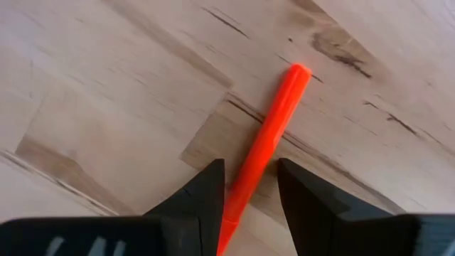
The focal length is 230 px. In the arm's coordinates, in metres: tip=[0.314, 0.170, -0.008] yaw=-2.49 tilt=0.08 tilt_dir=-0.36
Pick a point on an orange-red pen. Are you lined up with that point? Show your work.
Orange-red pen: at (274, 124)
Going straight down, the gripper lands at: (254, 166)
Error right in the picture ≈ 0.008 m
Error up in the picture ≈ 0.022 m
Picture right, in the arm's axes = (cos(yaw), sin(yaw)) = (cos(-2.49), sin(-2.49)) = (-0.795, -0.606)
Picture up, in the arm's axes = (-sin(yaw), cos(yaw)) = (0.606, -0.795)
Move = error right · picture right + error up · picture up = 0.008 · (-0.795, -0.606) + 0.022 · (0.606, -0.795) = (0.007, -0.022) m
Goal = tip + move = (0.314, 0.170) + (0.007, -0.022) = (0.321, 0.148) m
Length of the move = √(0.007² + (-0.022)²) = 0.023 m
Lined up (within 0.02 m)? 0.023 ≥ 0.02, so no
